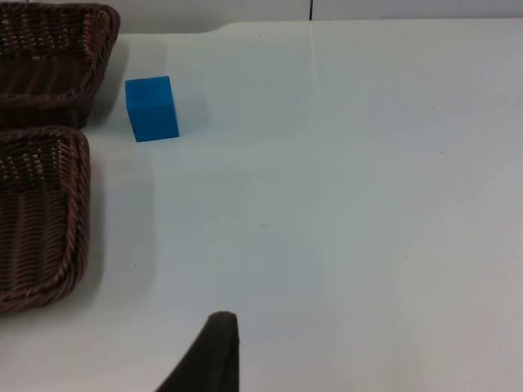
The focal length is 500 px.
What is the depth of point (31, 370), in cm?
39.6
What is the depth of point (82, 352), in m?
0.405
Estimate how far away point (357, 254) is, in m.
0.461
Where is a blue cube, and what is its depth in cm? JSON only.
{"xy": [152, 109], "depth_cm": 53.0}
